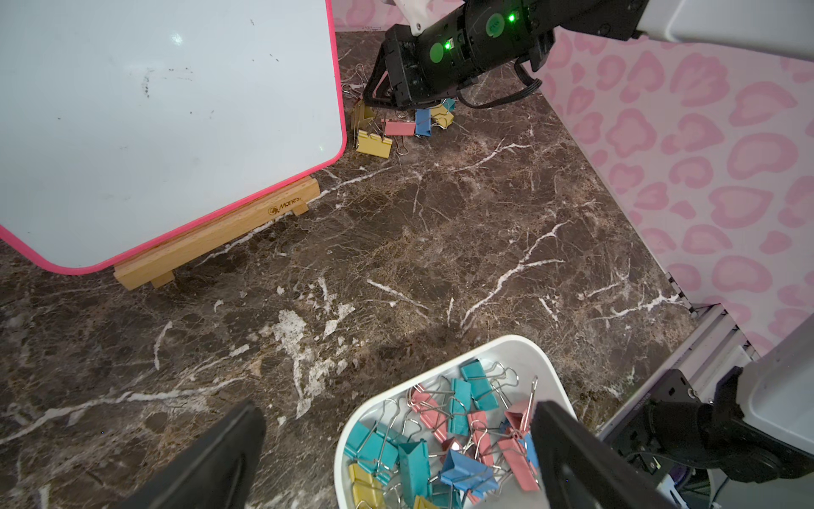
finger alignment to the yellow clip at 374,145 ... left by 0.03 m / up by 0.03 m
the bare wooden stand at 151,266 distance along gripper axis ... 0.15 m
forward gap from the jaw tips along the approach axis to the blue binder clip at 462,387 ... 0.16 m
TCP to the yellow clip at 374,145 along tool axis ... 0.38 m
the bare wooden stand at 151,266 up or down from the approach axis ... down
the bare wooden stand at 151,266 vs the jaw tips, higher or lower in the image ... higher
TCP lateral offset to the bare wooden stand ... left by 0.21 m
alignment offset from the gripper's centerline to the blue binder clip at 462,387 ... right by 0.07 m / down by 0.18 m
